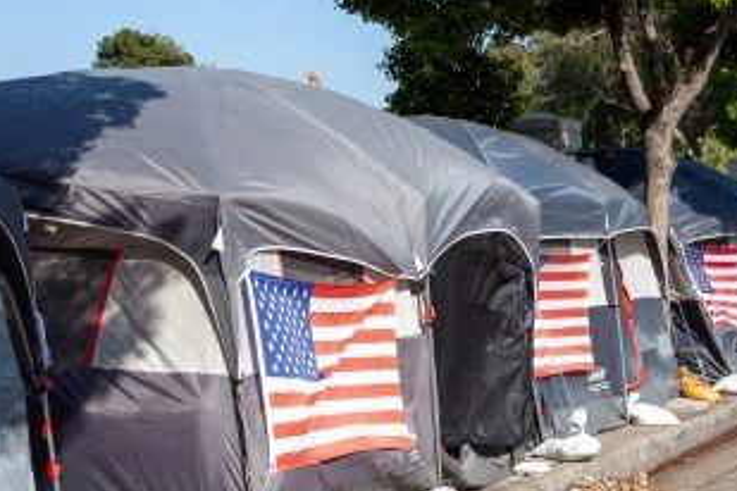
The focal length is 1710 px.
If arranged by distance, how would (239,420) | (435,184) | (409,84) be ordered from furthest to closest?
(409,84) > (435,184) > (239,420)

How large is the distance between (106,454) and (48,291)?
3.41 feet

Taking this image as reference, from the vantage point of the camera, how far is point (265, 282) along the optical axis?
9984mm

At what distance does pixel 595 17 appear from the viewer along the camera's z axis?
21.9 metres

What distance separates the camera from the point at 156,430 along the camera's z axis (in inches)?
387

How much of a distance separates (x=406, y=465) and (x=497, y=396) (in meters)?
2.38

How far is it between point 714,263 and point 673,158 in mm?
1460

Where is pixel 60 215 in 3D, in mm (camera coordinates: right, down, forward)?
(-1768, -172, 9824)

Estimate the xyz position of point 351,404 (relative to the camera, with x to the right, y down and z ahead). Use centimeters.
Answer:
(-11, 100, 1083)

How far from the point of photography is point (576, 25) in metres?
21.9

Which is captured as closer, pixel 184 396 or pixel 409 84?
pixel 184 396

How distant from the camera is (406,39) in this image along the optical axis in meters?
20.5

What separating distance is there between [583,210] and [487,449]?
3445 millimetres

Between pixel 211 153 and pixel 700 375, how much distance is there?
11579mm

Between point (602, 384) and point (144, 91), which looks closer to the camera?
point (144, 91)

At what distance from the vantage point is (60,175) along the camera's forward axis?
993 centimetres

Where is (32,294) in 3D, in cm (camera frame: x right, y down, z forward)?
(-166, 24, 845)

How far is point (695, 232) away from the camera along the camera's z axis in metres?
21.6

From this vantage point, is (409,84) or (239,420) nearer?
(239,420)

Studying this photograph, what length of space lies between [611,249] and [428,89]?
18.4 ft

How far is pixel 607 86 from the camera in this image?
49760 mm

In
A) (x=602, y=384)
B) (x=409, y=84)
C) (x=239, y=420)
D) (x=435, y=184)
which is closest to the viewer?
(x=239, y=420)

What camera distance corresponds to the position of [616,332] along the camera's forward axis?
55.7 ft
